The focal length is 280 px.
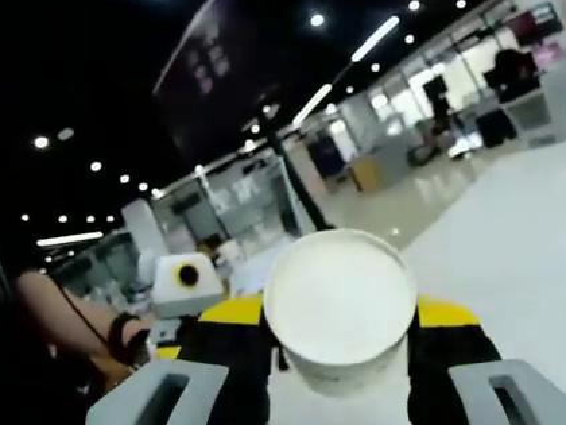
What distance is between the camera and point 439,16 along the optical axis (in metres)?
4.007

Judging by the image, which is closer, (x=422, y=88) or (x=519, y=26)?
(x=519, y=26)

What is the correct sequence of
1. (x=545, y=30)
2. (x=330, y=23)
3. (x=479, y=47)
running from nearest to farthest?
(x=545, y=30)
(x=330, y=23)
(x=479, y=47)

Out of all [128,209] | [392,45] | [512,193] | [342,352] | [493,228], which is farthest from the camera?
[128,209]

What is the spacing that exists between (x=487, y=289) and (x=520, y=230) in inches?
7.68

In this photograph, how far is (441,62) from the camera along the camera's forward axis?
4.337 metres

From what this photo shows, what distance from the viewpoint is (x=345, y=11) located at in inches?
124.97

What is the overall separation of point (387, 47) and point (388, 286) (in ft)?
19.459

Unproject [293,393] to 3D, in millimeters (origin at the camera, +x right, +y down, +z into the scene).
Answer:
(2, 341, 464)

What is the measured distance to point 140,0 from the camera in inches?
69.62

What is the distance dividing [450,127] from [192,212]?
5621mm

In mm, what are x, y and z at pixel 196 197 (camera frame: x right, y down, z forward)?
(-1964, -288, 6252)

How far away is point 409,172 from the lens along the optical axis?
4.846 meters

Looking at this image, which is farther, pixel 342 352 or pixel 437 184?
pixel 437 184

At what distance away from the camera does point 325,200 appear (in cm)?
581.9

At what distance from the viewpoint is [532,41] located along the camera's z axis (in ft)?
5.031

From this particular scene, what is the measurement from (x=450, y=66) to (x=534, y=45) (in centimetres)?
307.6

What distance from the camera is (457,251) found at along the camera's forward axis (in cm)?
58.5

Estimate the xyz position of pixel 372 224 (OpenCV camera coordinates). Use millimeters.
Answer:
(1210, 180, 3771)

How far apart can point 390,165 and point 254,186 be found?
112.96 inches

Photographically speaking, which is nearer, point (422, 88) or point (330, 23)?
point (330, 23)

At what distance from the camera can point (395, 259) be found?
0.096 m

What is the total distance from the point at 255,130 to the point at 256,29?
5744mm
